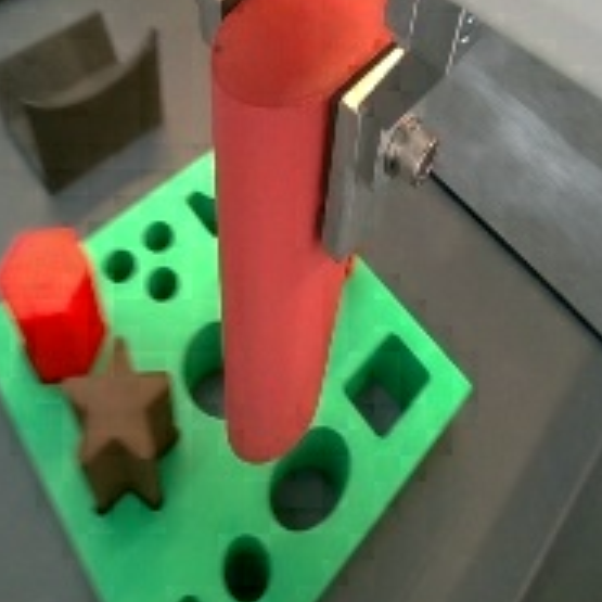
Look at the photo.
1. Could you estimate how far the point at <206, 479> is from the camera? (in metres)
About 0.288 metres
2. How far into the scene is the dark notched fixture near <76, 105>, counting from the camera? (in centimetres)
About 39.2 centimetres
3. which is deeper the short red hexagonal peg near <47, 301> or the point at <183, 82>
The point at <183, 82>
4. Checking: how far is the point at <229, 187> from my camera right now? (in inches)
About 5.6 inches
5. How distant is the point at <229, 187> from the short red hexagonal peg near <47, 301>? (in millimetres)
About 170 millimetres
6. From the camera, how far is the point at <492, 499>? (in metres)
About 0.363 metres
